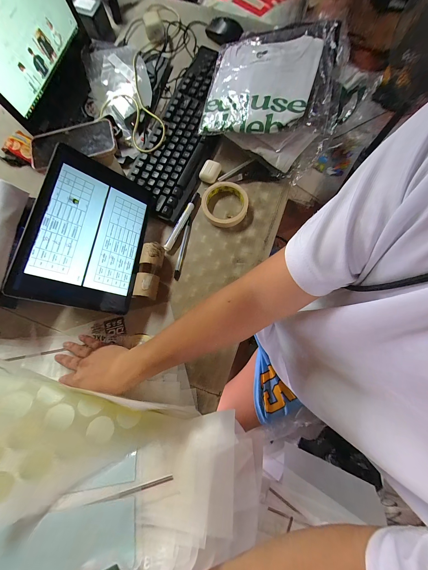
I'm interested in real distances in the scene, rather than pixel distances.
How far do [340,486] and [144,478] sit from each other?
17.30 inches

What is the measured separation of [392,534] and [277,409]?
357mm

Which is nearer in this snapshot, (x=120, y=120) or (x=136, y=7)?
(x=120, y=120)

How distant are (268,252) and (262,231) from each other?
1.84 inches

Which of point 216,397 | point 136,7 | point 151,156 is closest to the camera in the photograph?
point 216,397

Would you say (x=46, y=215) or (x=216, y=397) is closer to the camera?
(x=46, y=215)

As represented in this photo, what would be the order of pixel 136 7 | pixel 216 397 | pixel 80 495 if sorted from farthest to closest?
1. pixel 136 7
2. pixel 216 397
3. pixel 80 495

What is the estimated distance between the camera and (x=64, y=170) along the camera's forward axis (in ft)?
1.151

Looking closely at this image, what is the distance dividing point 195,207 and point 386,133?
1291mm

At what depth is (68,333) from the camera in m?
0.416

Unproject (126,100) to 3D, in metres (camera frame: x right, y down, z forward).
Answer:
(-0.197, -0.418, 0.497)

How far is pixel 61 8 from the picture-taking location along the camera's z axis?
0.488 metres

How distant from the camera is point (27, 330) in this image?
0.417 m

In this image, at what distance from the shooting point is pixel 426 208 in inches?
5.86

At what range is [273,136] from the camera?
1.405ft

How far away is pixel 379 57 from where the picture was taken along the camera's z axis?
1.575 m

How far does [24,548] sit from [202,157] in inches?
26.44

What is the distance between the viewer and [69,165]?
35.6 centimetres

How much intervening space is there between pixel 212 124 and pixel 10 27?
0.418 meters

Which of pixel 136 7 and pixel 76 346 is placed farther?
pixel 136 7

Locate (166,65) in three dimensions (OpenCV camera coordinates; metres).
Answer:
(-0.115, -0.538, 0.538)

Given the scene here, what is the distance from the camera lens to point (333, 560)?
23.1 cm

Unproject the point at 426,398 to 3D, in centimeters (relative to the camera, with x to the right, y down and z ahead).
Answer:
(18.3, 9.8, 19.0)
